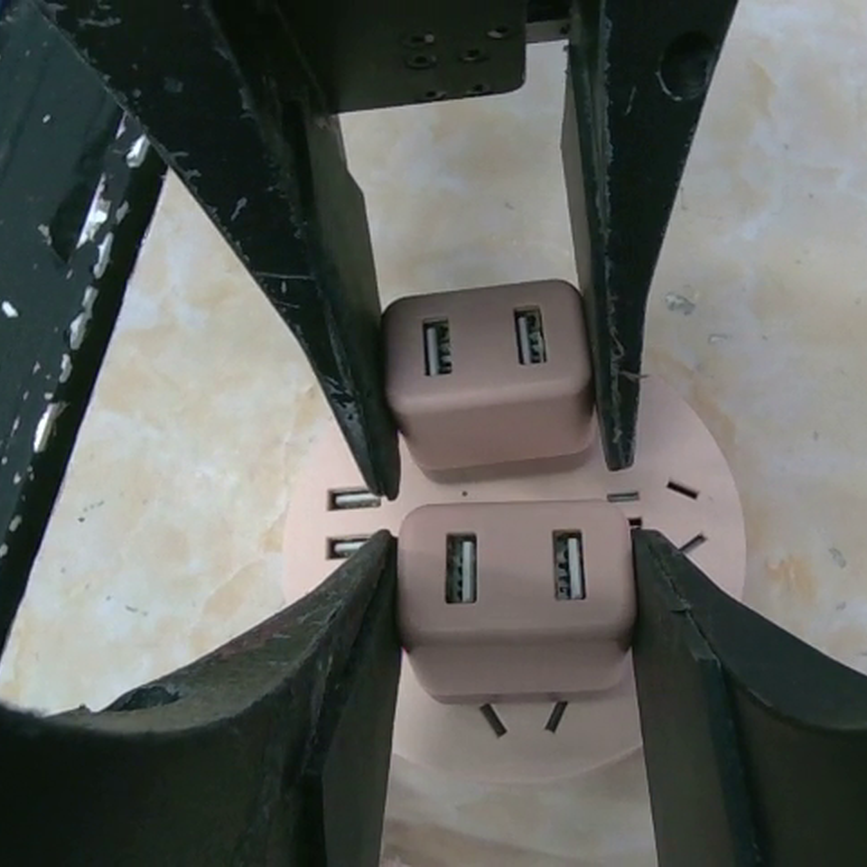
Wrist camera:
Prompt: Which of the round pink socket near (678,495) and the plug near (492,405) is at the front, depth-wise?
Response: the plug

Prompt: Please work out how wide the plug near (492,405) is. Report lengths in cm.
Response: around 3.8 cm

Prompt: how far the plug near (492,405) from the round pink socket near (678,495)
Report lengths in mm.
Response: around 64 mm

